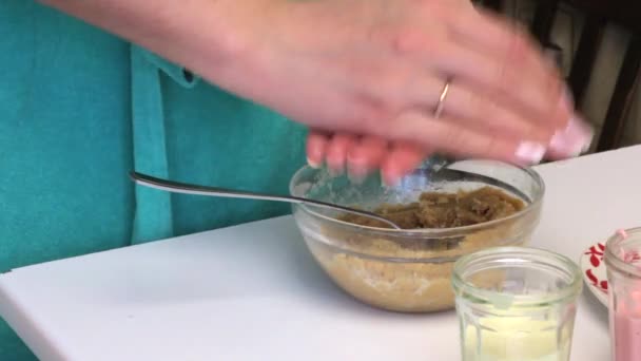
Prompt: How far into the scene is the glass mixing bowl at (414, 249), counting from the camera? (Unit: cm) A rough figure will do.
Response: 85

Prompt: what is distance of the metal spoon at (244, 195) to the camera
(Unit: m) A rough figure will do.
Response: 0.89

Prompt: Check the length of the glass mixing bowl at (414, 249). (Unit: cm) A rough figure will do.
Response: 14

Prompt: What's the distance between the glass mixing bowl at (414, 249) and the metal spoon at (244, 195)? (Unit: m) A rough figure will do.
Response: 0.12

